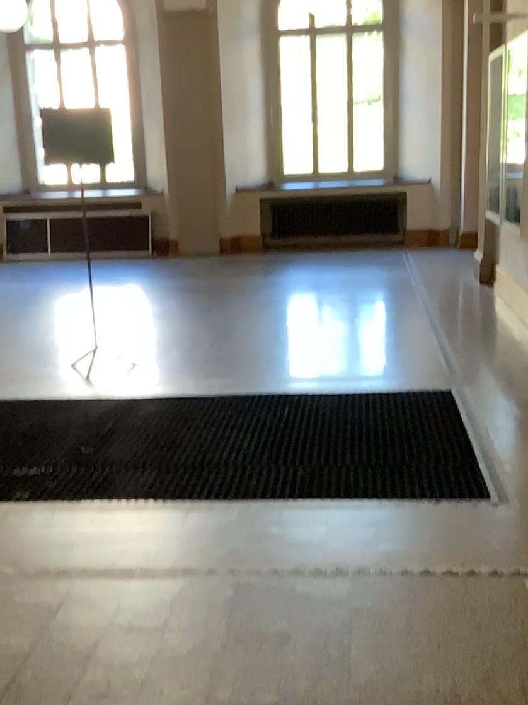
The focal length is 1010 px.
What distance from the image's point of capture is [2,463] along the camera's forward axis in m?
4.90

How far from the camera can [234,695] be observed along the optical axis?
2.78 metres

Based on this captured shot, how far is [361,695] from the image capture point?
2756mm

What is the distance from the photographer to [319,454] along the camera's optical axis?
4823 mm

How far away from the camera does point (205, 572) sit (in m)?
3.60

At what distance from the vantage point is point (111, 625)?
3223 millimetres

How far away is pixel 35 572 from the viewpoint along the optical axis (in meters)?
3.65

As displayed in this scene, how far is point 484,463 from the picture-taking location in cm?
464

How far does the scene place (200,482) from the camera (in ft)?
14.9

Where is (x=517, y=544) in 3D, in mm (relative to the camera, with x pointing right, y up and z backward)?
(950, -719, -3752)
